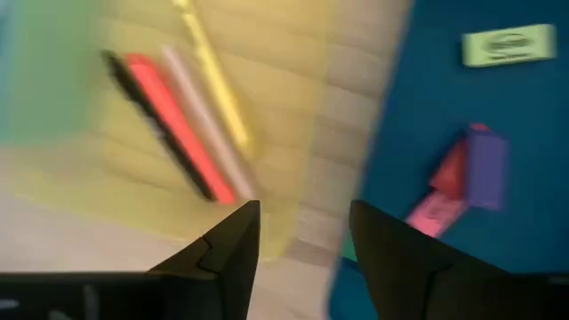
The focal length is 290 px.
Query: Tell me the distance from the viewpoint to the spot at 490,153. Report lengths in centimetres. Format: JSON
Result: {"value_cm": 17.7}
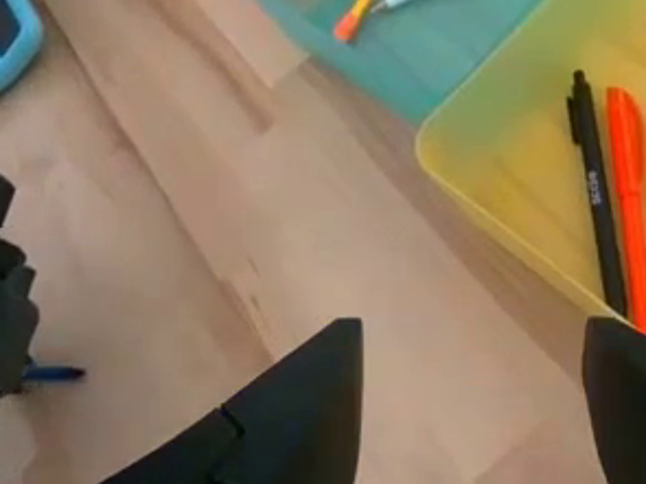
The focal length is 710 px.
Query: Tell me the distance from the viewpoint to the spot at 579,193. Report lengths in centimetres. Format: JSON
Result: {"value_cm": 35.6}
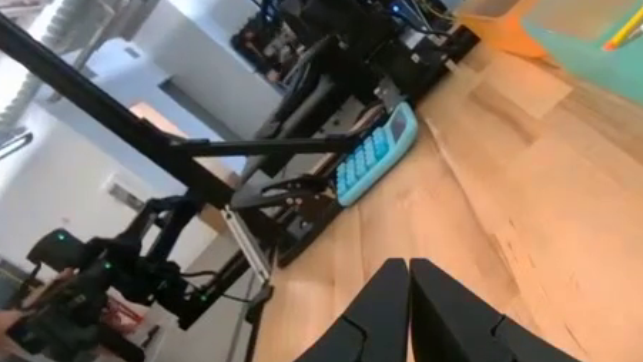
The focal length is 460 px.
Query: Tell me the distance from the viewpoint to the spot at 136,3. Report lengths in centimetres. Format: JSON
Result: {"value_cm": 366.5}
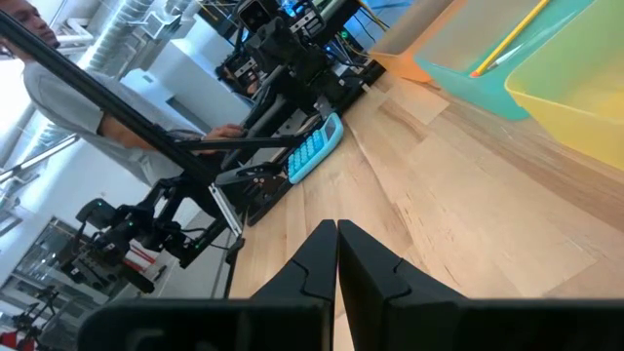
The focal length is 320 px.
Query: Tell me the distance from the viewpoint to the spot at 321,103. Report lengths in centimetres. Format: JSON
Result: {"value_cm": 78.7}
